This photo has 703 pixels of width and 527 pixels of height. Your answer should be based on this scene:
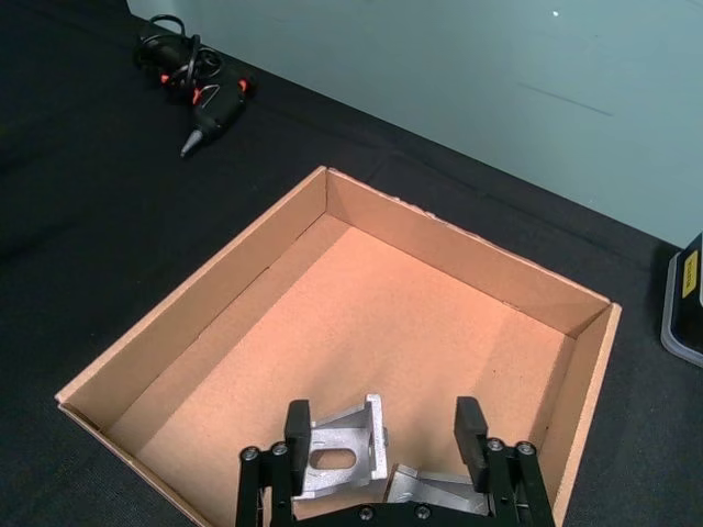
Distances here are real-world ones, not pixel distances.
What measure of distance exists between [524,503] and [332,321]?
0.154m

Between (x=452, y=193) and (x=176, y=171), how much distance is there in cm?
21.9

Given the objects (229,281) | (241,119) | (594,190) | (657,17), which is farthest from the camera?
(594,190)

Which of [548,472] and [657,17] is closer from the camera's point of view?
[548,472]

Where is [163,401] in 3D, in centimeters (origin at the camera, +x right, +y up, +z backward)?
(-9.7, -7.0, -22.1)

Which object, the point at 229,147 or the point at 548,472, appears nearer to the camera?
the point at 548,472

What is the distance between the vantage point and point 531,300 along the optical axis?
10.42 inches

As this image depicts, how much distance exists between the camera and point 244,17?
791 millimetres

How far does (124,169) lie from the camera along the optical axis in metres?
0.338

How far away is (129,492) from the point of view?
196 millimetres

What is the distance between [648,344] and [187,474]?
10.81 inches

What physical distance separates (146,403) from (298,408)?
0.112m

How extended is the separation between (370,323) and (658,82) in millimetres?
474

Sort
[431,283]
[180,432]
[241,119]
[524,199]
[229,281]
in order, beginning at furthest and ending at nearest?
[241,119], [524,199], [431,283], [229,281], [180,432]

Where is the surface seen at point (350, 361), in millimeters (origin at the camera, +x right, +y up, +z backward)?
(0, -55, -243)

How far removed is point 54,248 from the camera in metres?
0.283

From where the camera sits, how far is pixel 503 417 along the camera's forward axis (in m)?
0.228

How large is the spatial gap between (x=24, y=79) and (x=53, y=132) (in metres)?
0.101

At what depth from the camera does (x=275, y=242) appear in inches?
10.85

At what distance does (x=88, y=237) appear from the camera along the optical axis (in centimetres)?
29.1

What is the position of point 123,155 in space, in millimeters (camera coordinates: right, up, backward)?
(-184, 89, -348)

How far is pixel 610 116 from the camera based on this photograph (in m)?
0.538

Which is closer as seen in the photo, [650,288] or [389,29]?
[650,288]
